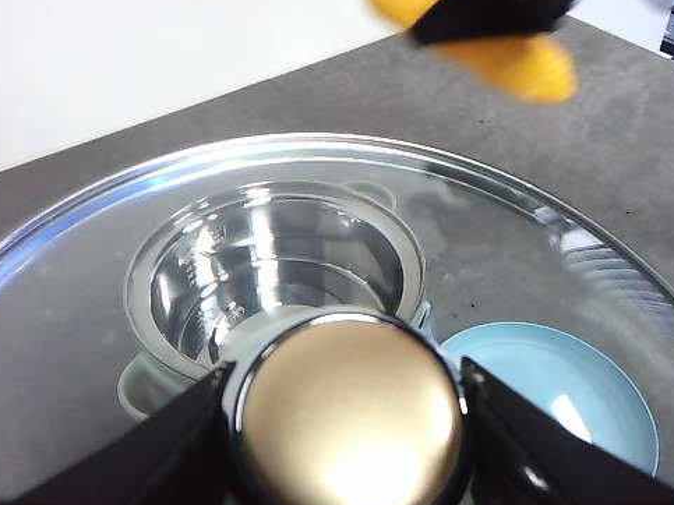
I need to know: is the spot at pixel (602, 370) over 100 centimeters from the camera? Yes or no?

no

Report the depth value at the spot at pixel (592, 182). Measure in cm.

78.9

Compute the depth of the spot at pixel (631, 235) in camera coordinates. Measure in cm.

72.1

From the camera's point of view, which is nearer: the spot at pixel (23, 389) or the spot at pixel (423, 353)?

spot at pixel (423, 353)

